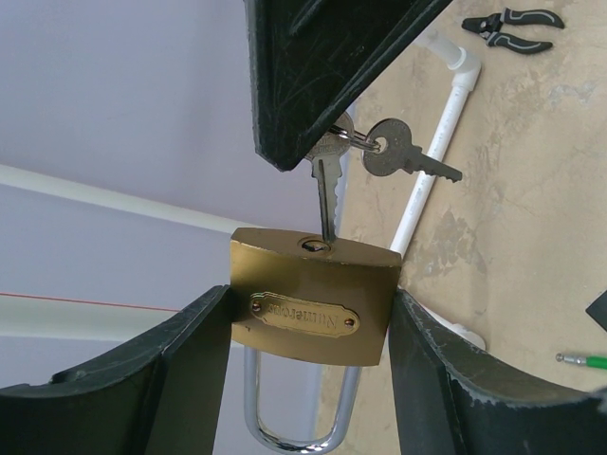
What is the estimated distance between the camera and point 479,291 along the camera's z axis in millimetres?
528

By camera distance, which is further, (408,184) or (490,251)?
(408,184)

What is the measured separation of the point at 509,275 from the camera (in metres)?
0.496

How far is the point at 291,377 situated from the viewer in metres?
0.790

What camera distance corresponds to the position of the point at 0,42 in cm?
56.2

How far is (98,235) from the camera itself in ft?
2.032

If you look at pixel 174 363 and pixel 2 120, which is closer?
pixel 174 363

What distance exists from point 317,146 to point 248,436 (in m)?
0.741

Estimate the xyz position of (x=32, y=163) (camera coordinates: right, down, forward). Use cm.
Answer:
(-36.8, -8.7, 57.9)

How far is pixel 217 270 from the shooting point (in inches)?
28.14

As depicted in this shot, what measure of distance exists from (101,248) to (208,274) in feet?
0.549

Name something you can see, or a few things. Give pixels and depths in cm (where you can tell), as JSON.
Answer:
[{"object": "brass padlock", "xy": [313, 300], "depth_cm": 13.2}, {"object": "keyhole", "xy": [315, 245], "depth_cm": 13.5}, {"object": "silver key", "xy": [328, 194], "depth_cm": 13.3}, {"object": "chrome shackle", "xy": [302, 446]}]

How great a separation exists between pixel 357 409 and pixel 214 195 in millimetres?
439

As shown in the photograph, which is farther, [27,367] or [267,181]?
[267,181]

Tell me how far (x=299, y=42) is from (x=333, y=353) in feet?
0.315

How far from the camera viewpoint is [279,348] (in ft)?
0.458

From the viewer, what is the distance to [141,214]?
642 millimetres

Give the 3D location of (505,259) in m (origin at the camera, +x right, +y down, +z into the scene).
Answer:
(0.260, 0.041, 0.503)
